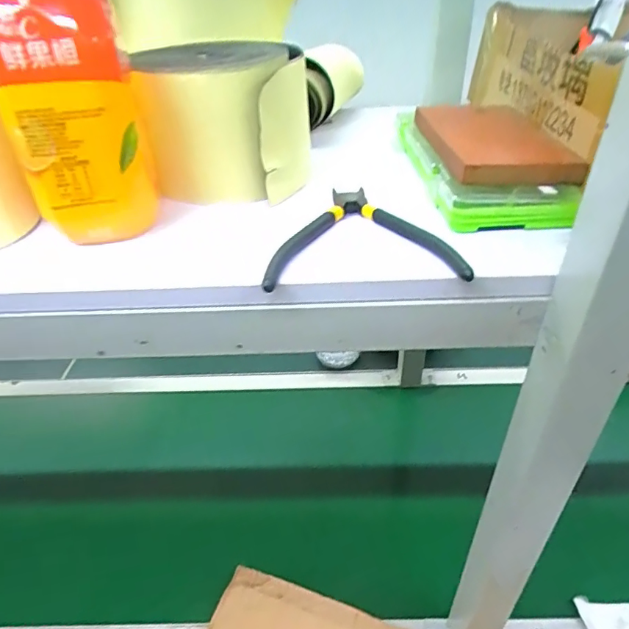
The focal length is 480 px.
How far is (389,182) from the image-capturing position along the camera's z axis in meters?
0.512

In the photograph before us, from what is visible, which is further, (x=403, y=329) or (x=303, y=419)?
(x=303, y=419)

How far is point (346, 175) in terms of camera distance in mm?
476

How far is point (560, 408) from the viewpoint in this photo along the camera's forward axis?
11.76 inches

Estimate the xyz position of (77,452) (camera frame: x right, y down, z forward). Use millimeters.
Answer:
(-492, 286, 990)

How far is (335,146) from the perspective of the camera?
512mm

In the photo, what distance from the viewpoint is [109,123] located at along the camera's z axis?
298 millimetres

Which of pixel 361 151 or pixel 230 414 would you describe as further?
pixel 230 414

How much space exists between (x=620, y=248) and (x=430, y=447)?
0.809 meters

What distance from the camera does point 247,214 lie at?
0.388 meters

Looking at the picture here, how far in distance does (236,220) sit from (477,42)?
1.281ft

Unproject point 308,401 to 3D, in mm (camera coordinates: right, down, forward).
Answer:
(-12, 170, 930)

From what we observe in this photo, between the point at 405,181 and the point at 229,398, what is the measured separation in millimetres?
573

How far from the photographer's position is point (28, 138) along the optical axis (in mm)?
287

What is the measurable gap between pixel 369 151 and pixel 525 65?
165 millimetres

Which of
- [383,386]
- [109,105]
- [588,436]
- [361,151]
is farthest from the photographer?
[383,386]

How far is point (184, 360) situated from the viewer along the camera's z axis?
36.35 inches

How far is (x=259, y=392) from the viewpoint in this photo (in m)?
0.921

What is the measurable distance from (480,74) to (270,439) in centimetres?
73.5

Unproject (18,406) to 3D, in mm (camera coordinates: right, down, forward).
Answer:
(-602, 188, 971)

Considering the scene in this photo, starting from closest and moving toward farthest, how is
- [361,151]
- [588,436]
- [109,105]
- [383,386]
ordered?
[109,105] < [588,436] < [361,151] < [383,386]

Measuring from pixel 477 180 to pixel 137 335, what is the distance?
0.845ft

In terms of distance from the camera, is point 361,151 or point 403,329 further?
point 361,151
